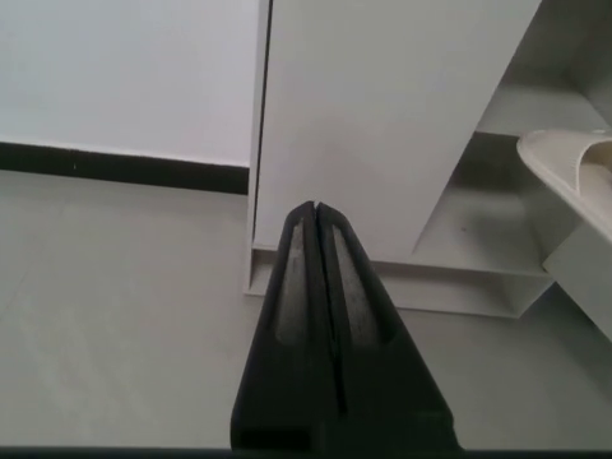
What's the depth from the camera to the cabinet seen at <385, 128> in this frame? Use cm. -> 51.6 cm
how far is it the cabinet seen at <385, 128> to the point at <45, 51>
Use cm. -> 62.1 cm
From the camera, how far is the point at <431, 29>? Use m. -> 0.436 m
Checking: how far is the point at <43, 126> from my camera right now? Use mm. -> 803 mm
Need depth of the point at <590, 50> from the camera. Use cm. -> 68.4 cm
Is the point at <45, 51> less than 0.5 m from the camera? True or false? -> False
